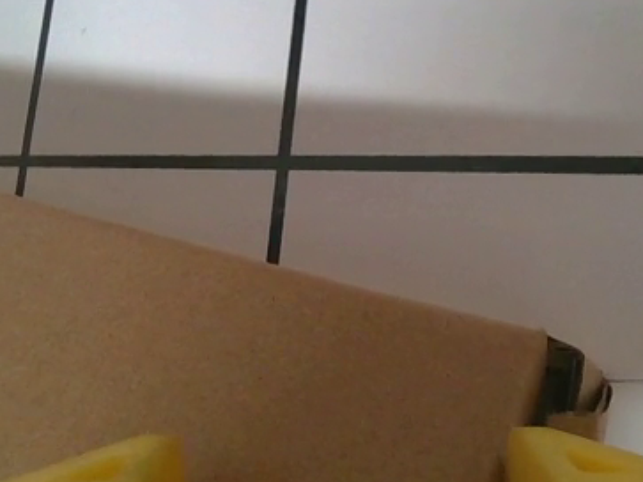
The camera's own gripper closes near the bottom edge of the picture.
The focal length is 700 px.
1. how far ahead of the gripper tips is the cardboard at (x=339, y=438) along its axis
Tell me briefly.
That'd be 0.7 centimeters.
